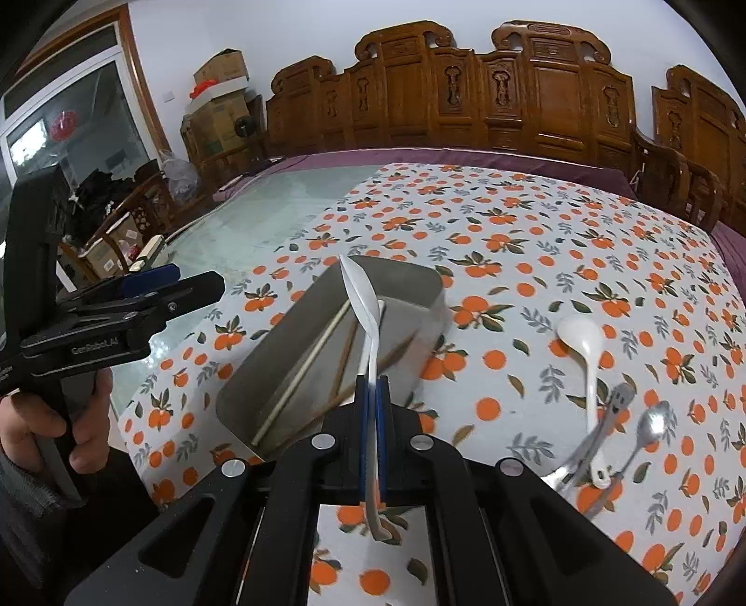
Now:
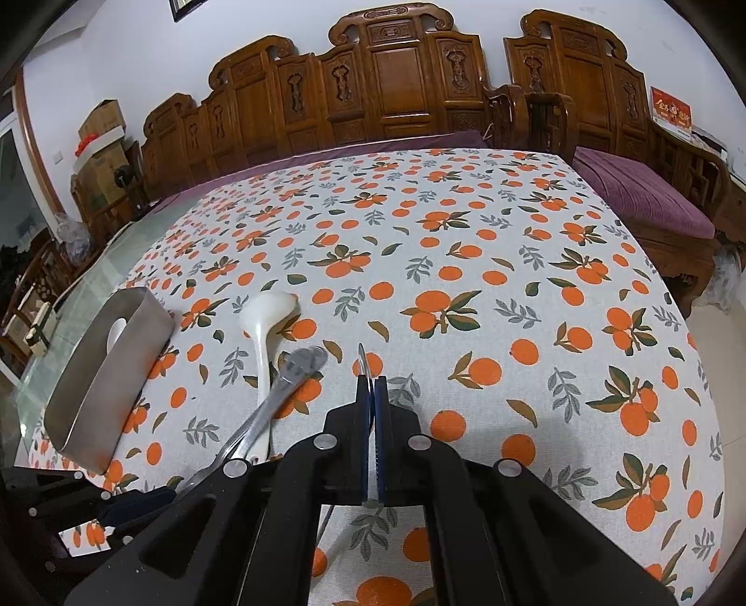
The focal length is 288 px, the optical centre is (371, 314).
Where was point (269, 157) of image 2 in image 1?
[417, 142]
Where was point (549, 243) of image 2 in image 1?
[718, 325]
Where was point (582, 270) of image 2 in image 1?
[733, 352]
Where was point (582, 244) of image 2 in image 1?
[731, 330]
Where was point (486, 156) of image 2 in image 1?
[662, 220]
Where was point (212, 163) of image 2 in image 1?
[349, 135]
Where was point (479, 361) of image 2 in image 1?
[697, 405]
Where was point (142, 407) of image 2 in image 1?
[422, 414]
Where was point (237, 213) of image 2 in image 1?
[454, 203]
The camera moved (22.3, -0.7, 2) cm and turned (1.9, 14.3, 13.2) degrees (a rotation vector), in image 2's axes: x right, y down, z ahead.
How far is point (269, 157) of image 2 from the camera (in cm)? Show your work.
In image 1: (417, 142)
Lens distortion: too large to triangulate
Estimated depth ≈ 117.1 cm
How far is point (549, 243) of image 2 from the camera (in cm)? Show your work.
In image 1: (718, 325)
Lens distortion: too large to triangulate
Estimated depth ≈ 24.7 cm
